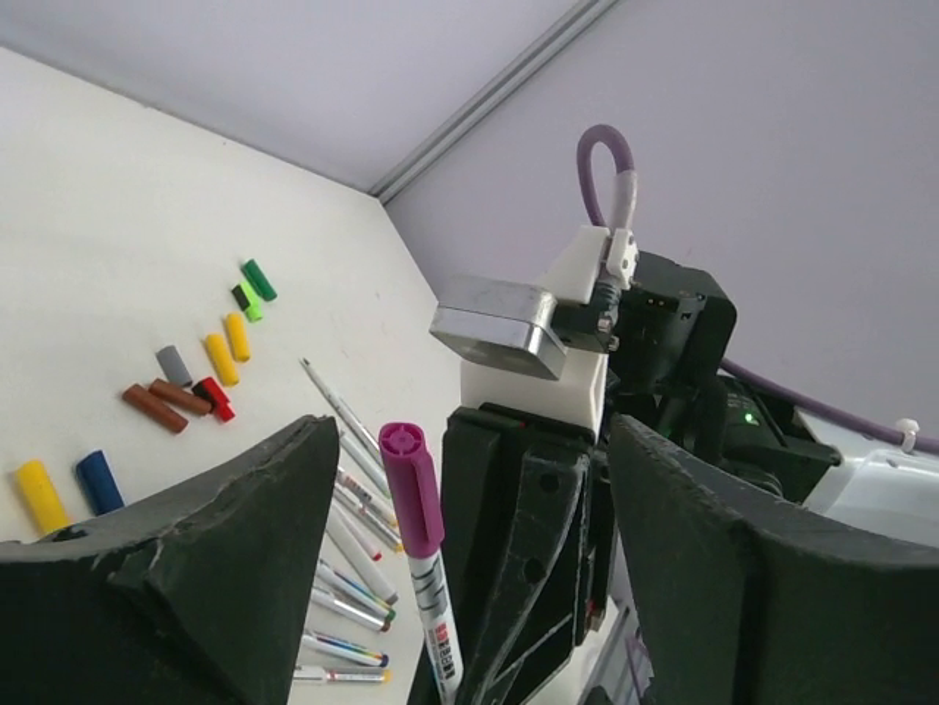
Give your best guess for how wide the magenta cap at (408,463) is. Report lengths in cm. About 1.1 centimetres.
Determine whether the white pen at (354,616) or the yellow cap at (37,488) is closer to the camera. The nearer one is the yellow cap.
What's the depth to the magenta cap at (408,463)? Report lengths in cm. Maybe 13.7 centimetres.
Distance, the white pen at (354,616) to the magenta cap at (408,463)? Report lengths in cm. Around 31.5 centimetres.
